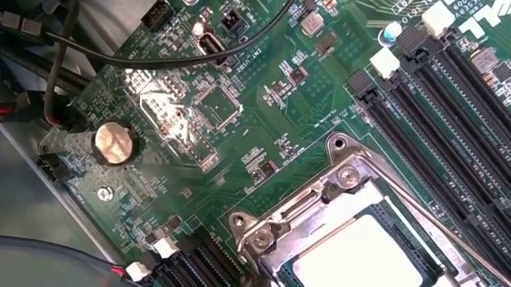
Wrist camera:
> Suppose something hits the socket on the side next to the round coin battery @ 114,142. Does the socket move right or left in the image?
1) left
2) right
2
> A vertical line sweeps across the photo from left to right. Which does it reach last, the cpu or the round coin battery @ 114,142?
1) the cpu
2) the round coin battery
1
